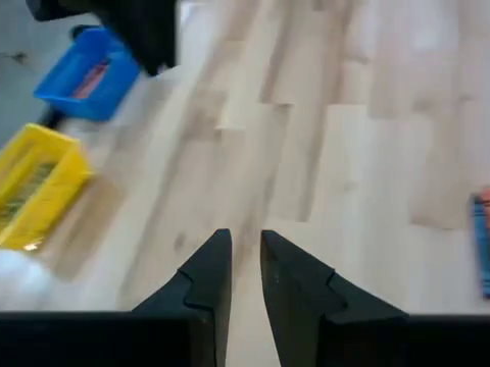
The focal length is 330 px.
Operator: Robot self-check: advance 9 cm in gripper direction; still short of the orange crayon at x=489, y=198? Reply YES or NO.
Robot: YES.
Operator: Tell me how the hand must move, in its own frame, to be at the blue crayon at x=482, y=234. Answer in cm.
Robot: Right 20.8 cm, down 7.4 cm and forward 14.4 cm.
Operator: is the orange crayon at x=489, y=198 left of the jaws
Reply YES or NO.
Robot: NO.
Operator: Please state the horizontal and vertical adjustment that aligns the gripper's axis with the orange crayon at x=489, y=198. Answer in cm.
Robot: Right 22.6 cm and down 5.1 cm.
